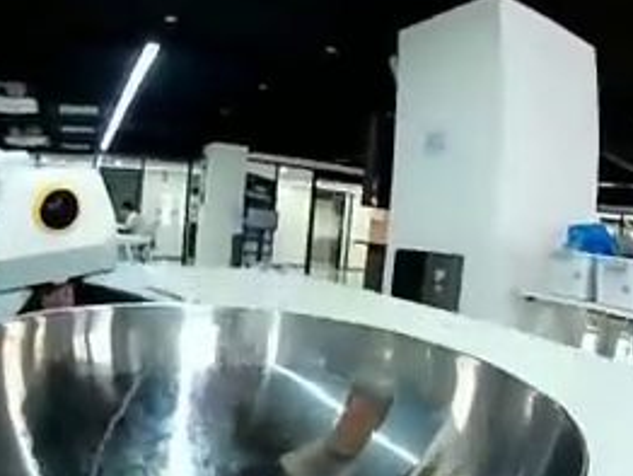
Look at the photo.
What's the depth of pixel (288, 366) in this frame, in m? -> I'd estimate 0.218 metres.
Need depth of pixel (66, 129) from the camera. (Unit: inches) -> About 225.0 inches.
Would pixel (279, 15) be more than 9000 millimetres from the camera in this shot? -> no
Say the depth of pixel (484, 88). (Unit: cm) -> Estimated at 288.0 centimetres.
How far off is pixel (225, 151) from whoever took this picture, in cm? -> That's 621.5 centimetres.
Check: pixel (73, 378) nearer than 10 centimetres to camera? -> no
